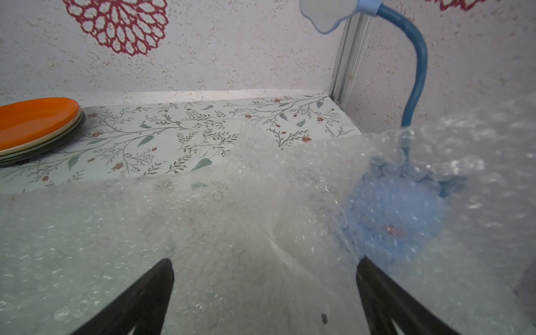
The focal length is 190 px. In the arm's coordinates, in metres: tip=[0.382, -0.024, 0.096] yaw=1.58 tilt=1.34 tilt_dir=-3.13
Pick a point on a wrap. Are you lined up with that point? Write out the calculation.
Wrap: pixel (202, 232)
Where the gripper would land if lowered vertically: (266, 319)
Offset right in the image ≈ -0.067 m
Offset up in the image ≈ 0.069 m
Image right, in the arm's axes = (cos(yaw), sin(yaw)) = (cos(1.58), sin(1.58)) = (-0.009, 1.000)
Image up, in the arm's axes = (-sin(yaw), cos(yaw)) = (-1.000, -0.009)
Move = offset right × image right + offset up × image up = -0.067 × (-0.009, 1.000) + 0.069 × (-1.000, -0.009) = (-0.068, -0.068) m
New position = tip + move = (0.382, -0.024) + (-0.068, -0.068) = (0.314, -0.092) m
Length of the move = √((-0.068)² + (-0.068)²) = 0.096 m
Lined up (within 0.02 m)? 0.096 ≥ 0.02, so no
